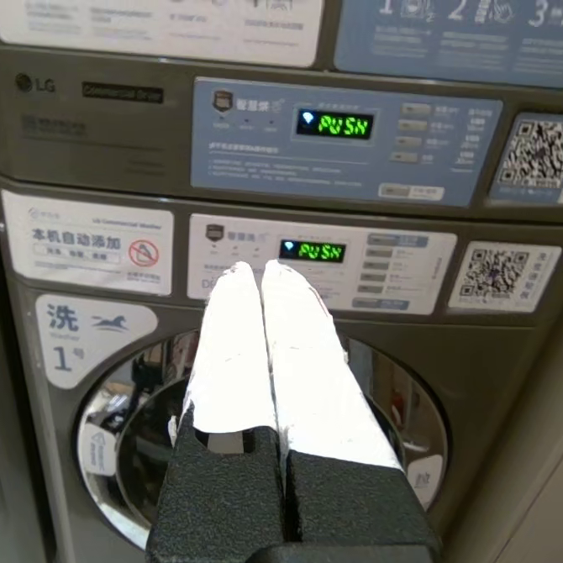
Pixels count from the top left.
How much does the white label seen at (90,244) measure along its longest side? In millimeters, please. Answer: 188 millimeters
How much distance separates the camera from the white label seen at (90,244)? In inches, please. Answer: 23.7 inches
